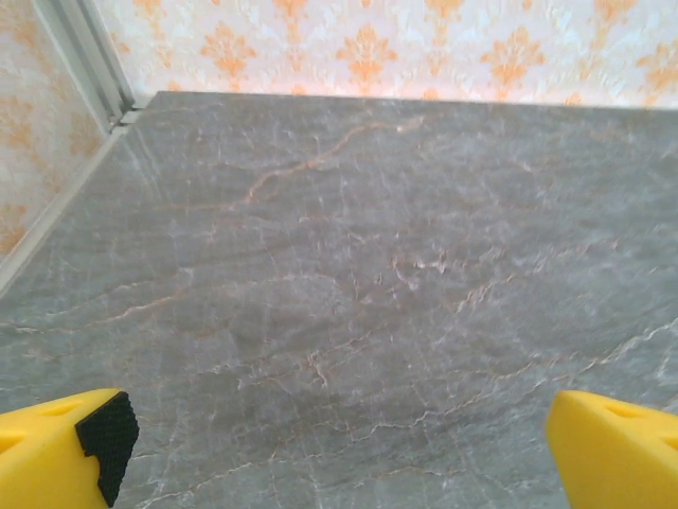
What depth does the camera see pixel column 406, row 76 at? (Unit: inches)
16.7
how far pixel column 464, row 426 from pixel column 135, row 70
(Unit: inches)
18.8
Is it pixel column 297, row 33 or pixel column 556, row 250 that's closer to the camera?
pixel column 556, row 250
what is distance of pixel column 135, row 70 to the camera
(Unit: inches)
18.0
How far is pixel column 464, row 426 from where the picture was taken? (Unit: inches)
8.6
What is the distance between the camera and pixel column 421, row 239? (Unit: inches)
12.0
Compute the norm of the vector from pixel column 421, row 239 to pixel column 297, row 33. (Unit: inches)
9.9
